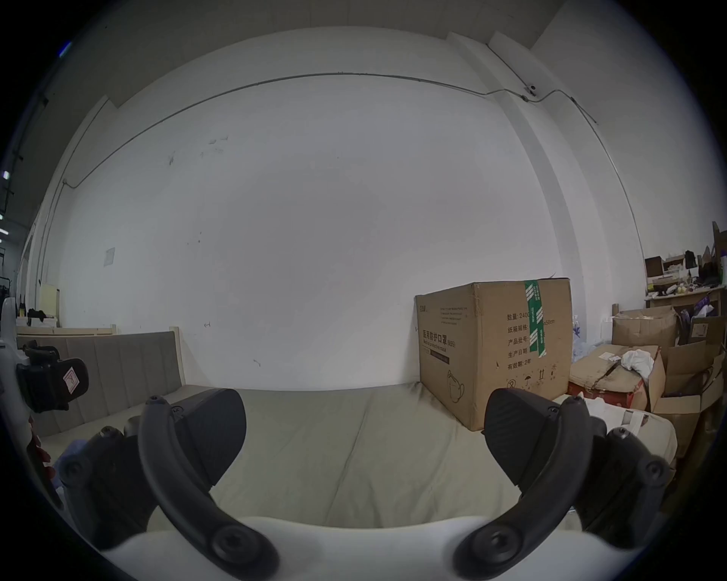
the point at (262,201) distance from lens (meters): 1.18
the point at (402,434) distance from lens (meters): 0.61
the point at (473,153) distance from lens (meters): 1.35
